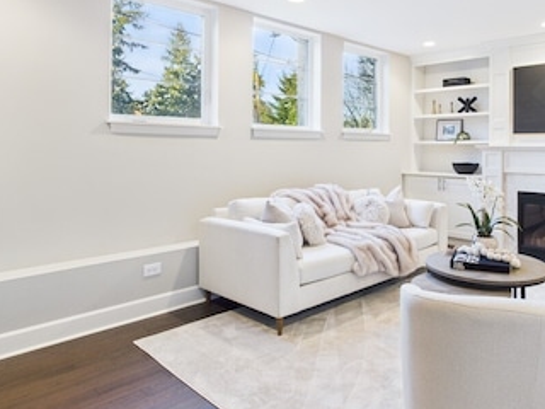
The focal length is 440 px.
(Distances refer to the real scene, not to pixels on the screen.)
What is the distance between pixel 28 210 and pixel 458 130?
480cm

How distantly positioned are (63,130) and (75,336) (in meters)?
1.38

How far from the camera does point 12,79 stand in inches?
121

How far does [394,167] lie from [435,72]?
1524 mm

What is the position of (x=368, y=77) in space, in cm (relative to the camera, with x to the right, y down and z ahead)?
(129, -168, 552)

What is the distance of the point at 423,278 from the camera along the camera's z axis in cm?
386

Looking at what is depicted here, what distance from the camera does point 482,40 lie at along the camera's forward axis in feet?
15.5

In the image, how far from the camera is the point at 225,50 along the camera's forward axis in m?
3.96

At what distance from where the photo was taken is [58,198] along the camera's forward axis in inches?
130

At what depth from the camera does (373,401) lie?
2.28m

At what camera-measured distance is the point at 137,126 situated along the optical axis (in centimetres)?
355

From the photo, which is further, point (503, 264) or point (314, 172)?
point (314, 172)

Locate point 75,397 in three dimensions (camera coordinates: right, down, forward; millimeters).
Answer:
(-958, 956, 2578)

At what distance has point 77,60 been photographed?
3.28 metres

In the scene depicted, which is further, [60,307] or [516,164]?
[516,164]

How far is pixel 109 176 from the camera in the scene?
11.5ft

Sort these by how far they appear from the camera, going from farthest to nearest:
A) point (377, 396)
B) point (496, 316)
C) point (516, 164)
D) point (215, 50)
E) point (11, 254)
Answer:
point (516, 164) > point (215, 50) > point (11, 254) > point (377, 396) > point (496, 316)

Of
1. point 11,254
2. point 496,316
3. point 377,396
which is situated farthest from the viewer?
point 11,254

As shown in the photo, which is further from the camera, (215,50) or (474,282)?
(215,50)

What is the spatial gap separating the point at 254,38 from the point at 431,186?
3.06 m

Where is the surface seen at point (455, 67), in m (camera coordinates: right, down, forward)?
(2.55, -1.90, 5.60)

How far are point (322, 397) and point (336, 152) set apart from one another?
312cm

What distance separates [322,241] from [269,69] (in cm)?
191
